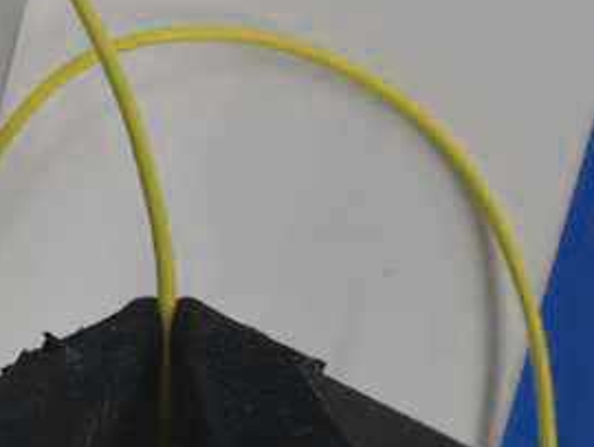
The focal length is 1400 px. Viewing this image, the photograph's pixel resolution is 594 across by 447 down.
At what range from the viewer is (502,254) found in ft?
0.73

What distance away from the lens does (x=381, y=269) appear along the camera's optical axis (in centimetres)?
21.9

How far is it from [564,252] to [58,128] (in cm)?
8.3

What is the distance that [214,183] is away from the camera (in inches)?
8.37

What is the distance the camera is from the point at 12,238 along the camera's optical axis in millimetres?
208

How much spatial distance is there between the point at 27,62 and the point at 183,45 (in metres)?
0.02

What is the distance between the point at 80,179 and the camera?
209 mm

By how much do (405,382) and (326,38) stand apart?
0.180ft

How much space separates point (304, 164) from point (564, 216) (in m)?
0.04

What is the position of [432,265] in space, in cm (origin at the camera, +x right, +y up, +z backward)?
(2.1, -0.7, -22.1)

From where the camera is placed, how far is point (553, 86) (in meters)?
0.22

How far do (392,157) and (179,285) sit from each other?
3.8cm

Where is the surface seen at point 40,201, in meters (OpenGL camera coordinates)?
(-0.038, 0.003, -0.208)

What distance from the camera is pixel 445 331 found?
0.22m

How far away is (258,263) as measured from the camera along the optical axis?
8.47 inches

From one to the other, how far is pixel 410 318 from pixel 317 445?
0.401ft

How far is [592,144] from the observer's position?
0.747 ft

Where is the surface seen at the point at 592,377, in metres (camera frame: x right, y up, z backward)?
(0.048, -0.025, -0.233)
